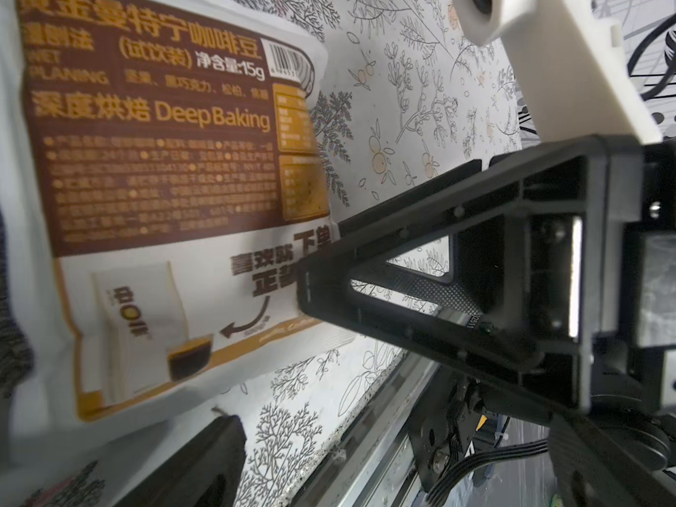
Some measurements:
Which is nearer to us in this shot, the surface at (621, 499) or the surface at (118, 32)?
The surface at (621, 499).

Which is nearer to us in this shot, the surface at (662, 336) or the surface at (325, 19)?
The surface at (662, 336).

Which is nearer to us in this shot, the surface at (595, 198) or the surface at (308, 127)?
The surface at (595, 198).

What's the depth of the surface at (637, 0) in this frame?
34.6 cm.

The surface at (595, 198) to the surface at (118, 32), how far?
12.2 cm.

